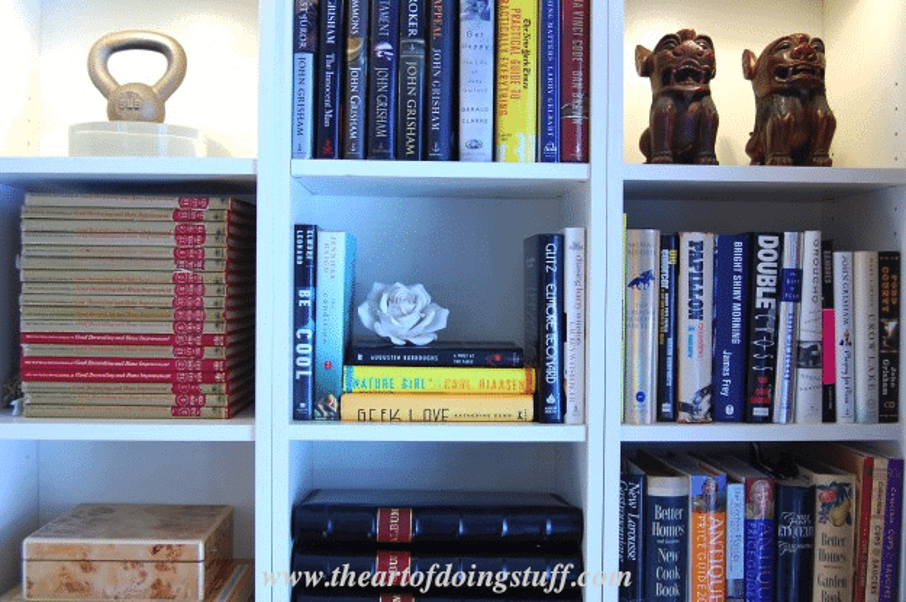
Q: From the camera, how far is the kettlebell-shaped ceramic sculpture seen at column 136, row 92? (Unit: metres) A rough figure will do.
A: about 1.6 m
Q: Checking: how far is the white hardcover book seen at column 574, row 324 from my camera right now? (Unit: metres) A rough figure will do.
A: about 1.6 m
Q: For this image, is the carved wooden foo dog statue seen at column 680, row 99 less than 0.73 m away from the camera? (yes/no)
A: no
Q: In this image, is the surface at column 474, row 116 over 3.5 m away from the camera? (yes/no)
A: no
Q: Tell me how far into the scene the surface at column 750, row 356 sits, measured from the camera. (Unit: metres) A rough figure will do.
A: about 1.6 m
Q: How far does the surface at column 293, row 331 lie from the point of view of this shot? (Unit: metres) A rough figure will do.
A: about 1.6 m
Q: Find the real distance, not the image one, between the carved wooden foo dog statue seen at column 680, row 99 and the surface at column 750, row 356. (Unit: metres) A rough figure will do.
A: about 0.3 m
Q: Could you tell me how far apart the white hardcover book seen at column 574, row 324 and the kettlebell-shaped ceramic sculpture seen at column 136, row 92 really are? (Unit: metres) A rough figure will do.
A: about 0.6 m
